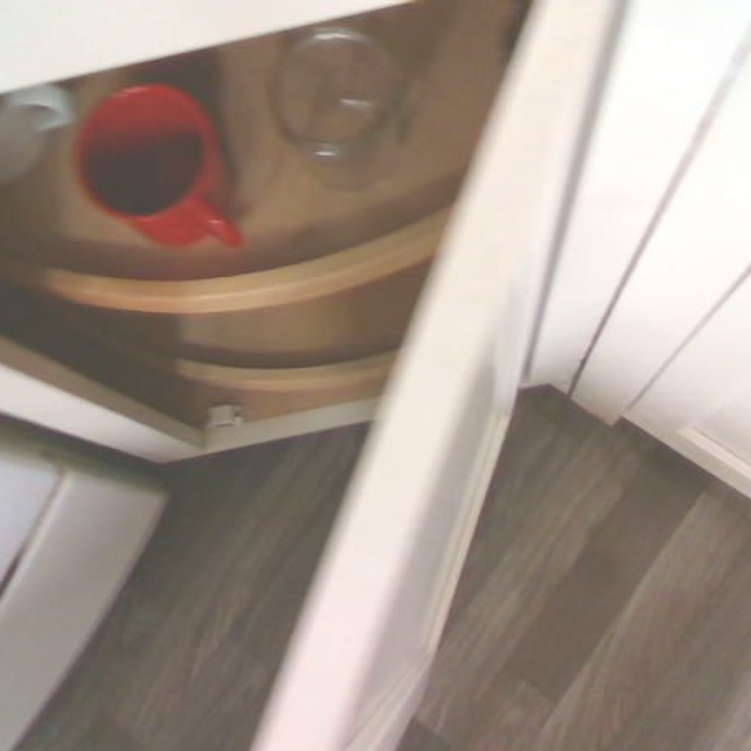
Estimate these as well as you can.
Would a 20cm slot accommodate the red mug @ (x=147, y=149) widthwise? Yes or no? yes
